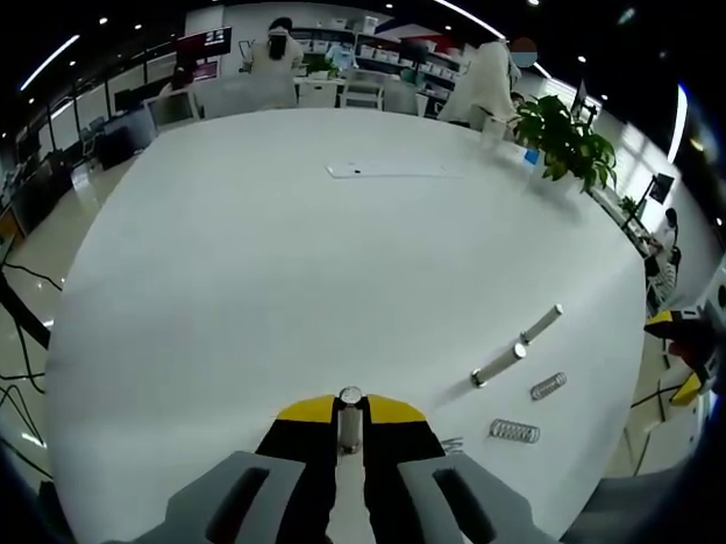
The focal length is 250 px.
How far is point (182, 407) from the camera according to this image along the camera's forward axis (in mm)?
124

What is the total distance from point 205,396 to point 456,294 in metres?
0.249

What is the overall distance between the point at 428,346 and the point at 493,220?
0.959 feet

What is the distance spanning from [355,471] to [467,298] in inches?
7.73

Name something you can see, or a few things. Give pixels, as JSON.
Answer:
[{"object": "pin", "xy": [349, 420]}]

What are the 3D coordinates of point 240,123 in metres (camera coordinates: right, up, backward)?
(-0.360, 0.451, -0.573)

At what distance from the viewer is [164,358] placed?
144mm

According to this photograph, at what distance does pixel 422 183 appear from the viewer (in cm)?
41.3

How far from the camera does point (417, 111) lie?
1962 mm

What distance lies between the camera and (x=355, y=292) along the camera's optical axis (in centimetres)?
22.5

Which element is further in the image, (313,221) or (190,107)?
(190,107)

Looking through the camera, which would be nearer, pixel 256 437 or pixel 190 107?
pixel 256 437

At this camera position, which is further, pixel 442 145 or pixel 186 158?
pixel 442 145

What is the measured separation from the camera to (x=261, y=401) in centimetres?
14.5

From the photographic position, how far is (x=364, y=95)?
222.9 cm

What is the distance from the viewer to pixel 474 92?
1.014 m

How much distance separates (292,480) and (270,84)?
4.191 ft

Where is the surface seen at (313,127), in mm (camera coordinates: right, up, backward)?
(-128, 389, -568)
